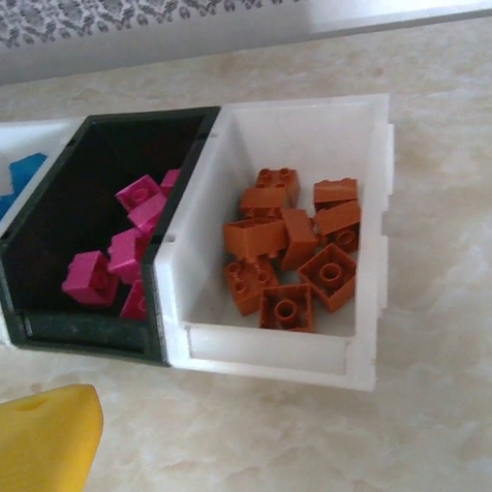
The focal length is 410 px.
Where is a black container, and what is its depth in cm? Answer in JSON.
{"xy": [72, 216], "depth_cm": 30.6}
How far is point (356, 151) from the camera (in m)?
0.30
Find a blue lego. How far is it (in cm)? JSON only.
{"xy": [22, 170], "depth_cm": 34.0}
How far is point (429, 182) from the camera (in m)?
0.32
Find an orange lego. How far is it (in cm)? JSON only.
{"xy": [304, 242], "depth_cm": 26.6}
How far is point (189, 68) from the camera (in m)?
0.50
